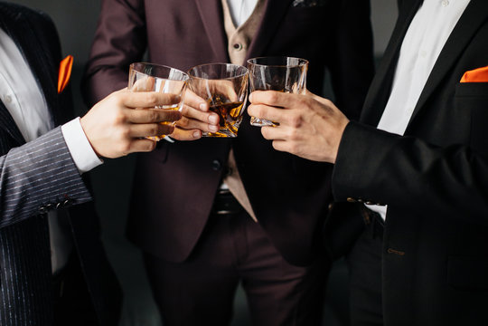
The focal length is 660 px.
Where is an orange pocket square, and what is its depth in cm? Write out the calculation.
Position in the image: (64, 72)
Endpoints: (60, 92), (69, 55)
Span in pixels = √((69 - 60)² + (92 - 55)²) = 38 px
Physical span ≈ 6.2 cm
Depth = focal length · physical span / span in pixels = 660 · 6.2 / 38 = 107.7 cm
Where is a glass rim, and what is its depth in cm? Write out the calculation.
Position in the image: (219, 64)
Endpoints: (186, 72), (248, 71)
Span in pixels = √((248 - 186)² + (72 - 71)²) = 62 px
Physical span ≈ 8.9 cm
Depth = focal length · physical span / span in pixels = 660 · 8.9 / 62 = 94.7 cm
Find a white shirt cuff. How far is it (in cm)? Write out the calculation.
Position in the image: (79, 146)
Endpoints: (68, 122), (90, 168)
Span in pixels = √((90 - 68)² + (168 - 122)²) = 51 px
Physical span ≈ 7.0 cm
Depth = focal length · physical span / span in pixels = 660 · 7.0 / 51 = 90.6 cm
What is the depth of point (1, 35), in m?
1.022
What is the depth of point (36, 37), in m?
1.064
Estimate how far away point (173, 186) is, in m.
1.174
